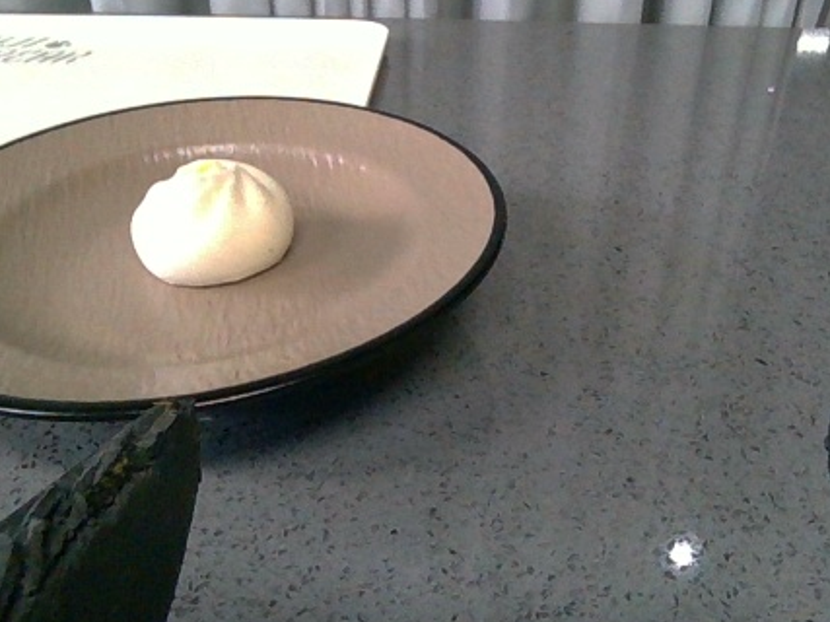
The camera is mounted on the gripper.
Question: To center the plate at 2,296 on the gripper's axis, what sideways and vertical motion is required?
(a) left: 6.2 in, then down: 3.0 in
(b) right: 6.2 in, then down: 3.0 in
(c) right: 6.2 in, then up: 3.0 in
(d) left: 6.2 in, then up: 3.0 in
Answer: (a) left: 6.2 in, then down: 3.0 in

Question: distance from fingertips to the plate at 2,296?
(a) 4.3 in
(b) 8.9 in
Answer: (b) 8.9 in

